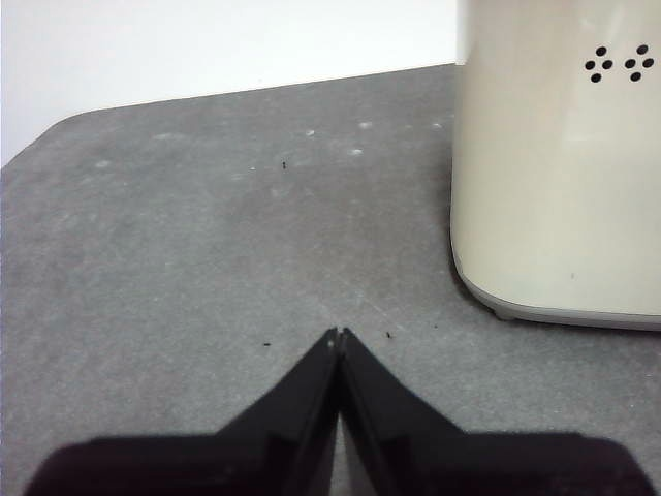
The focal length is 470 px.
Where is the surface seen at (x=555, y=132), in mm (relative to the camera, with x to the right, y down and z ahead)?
(87, -47, 189)

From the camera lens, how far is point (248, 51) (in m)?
0.655

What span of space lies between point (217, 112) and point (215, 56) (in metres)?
0.090

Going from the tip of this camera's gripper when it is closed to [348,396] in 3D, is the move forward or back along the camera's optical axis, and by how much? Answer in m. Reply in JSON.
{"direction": "back", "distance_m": 0.031}

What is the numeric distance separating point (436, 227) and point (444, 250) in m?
0.029

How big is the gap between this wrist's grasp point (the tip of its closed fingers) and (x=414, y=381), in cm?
12.3

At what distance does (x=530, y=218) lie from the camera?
8.50 inches

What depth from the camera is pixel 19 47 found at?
2.076ft

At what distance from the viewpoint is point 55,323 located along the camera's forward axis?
31.3cm

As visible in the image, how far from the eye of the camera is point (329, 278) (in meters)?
0.318

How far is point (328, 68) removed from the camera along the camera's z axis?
0.677m

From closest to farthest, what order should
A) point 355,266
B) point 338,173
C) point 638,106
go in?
point 638,106
point 355,266
point 338,173

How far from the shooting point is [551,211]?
0.210 meters

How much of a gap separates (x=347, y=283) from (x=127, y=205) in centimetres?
24.9

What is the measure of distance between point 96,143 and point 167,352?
1.356 feet

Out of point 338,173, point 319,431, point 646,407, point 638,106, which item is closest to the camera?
point 319,431

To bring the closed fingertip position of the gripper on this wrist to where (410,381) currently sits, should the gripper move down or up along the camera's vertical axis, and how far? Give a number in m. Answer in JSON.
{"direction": "down", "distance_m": 0.042}

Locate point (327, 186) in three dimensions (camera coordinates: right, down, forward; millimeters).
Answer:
(-9, -56, 423)

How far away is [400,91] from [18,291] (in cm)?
47.3

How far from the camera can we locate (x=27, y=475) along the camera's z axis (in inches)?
8.82

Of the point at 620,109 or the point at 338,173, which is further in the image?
the point at 338,173

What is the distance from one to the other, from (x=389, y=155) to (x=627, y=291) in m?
0.276

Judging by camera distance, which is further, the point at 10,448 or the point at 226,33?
the point at 226,33

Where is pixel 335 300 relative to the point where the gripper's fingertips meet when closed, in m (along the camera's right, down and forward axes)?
(-0.002, 0.006, 0.166)

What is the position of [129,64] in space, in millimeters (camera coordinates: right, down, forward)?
(-290, -256, 656)

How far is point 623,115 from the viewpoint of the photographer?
0.178 metres
